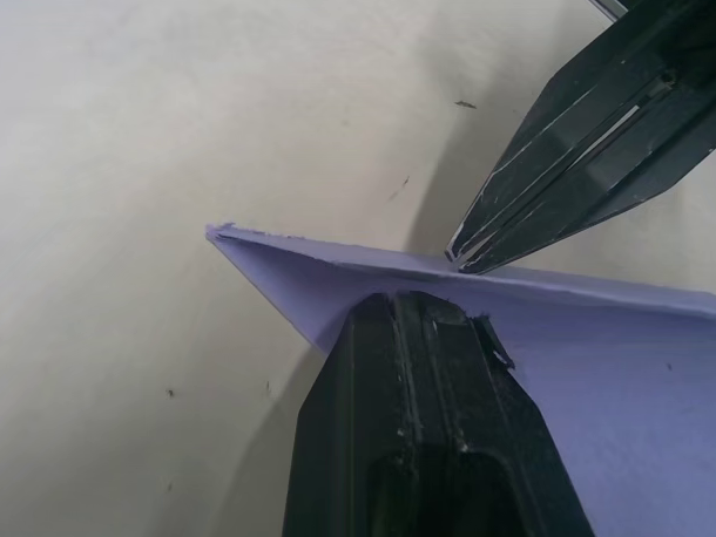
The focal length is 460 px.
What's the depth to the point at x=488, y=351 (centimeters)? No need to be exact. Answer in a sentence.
From the look of it, the point at x=488, y=351 is 7 centimeters from the camera.
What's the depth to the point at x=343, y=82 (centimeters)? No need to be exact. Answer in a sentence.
From the look of it, the point at x=343, y=82 is 14 centimeters from the camera.
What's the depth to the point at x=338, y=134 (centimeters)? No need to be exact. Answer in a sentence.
From the look of it, the point at x=338, y=134 is 13 centimeters from the camera.
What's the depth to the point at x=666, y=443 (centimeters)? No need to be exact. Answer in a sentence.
From the look of it, the point at x=666, y=443 is 11 centimeters from the camera.
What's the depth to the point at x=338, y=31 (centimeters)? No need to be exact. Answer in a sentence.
From the look of it, the point at x=338, y=31 is 16 centimeters from the camera.
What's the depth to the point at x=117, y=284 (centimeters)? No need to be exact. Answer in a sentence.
From the look of it, the point at x=117, y=284 is 9 centimeters from the camera.
